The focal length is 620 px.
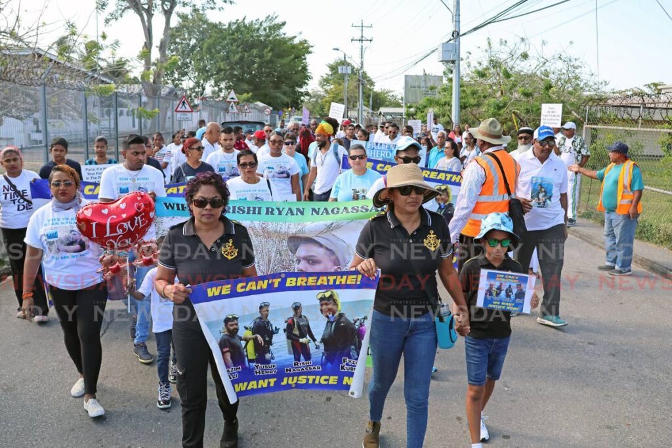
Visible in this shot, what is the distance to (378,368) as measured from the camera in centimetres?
402

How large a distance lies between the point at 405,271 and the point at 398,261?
0.25 feet

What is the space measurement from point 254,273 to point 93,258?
1.50 m

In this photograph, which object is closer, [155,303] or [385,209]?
[385,209]

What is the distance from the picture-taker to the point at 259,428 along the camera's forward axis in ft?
15.2

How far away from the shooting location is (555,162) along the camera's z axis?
6.75 meters

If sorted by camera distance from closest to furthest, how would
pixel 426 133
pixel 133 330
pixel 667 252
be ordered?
pixel 133 330 < pixel 667 252 < pixel 426 133

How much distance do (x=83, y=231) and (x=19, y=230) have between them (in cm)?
301

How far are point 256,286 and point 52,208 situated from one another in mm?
1953

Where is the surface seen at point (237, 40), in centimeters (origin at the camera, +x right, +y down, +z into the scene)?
(-852, -1591, 5425)

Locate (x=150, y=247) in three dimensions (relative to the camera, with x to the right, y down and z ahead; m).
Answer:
(-1.64, 0.21, 5.52)

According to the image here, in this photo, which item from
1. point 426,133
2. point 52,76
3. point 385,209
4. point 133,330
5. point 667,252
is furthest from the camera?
point 426,133

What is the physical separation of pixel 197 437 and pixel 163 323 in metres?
1.26

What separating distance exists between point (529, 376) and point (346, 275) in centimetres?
249

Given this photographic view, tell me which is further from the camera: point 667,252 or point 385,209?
point 667,252

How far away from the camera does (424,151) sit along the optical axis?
603 inches

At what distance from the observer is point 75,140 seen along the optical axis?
14.2m

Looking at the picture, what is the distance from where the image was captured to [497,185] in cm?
570

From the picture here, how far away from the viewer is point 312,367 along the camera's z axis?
4227 millimetres

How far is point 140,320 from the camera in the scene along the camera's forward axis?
584 centimetres

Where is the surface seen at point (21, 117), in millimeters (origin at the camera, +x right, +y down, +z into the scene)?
(-5867, -1994, 11641)

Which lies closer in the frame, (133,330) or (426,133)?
(133,330)

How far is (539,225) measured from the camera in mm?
6762
